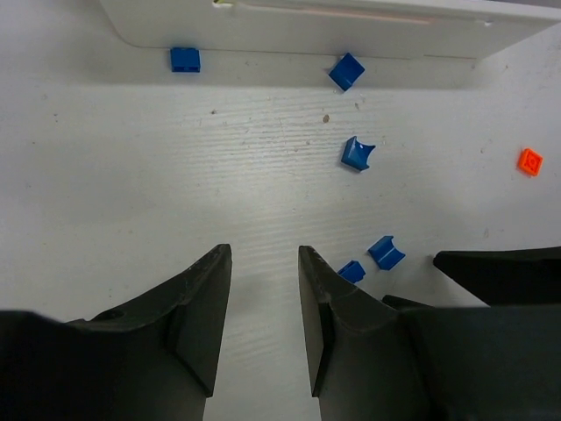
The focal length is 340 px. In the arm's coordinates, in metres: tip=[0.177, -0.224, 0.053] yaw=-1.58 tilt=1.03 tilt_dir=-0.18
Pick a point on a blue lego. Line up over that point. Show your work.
Blue lego: pixel (347, 70)
Going straight down, the gripper lands at: (248, 253)
Error right in the image ≈ 0.063 m
Error up in the image ≈ 0.117 m
Image right, in the arm's axes = (cos(yaw), sin(yaw)) = (cos(-1.58), sin(-1.58)) = (-0.009, -1.000)
Image up, in the arm's axes = (-sin(yaw), cos(yaw)) = (1.000, -0.009)
Move = error right · image right + error up · image up = 0.063 · (-0.009, -1.000) + 0.117 · (1.000, -0.009) = (0.116, -0.064) m
New position = tip + move = (0.177, -0.224) + (0.116, -0.064) = (0.293, -0.288) m
Length of the move = √(0.116² + (-0.064)²) = 0.132 m
Lined up to begin with (within 0.02 m)? 0.132 ≥ 0.02, so no
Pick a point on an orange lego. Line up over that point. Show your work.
Orange lego: pixel (530, 160)
Going straight down, the gripper lands at: (248, 253)
Error right in the image ≈ 0.216 m
Error up in the image ≈ 0.069 m
Image right, in the arm's axes = (cos(yaw), sin(yaw)) = (cos(-1.58), sin(-1.58)) = (-0.009, -1.000)
Image up, in the arm's axes = (-sin(yaw), cos(yaw)) = (1.000, -0.009)
Move = error right · image right + error up · image up = 0.216 · (-0.009, -1.000) + 0.069 · (1.000, -0.009) = (0.067, -0.217) m
New position = tip + move = (0.177, -0.224) + (0.067, -0.217) = (0.244, -0.441) m
Length of the move = √(0.067² + (-0.217)²) = 0.227 m
Lined up to begin with (within 0.02 m)? 0.227 ≥ 0.02, so no
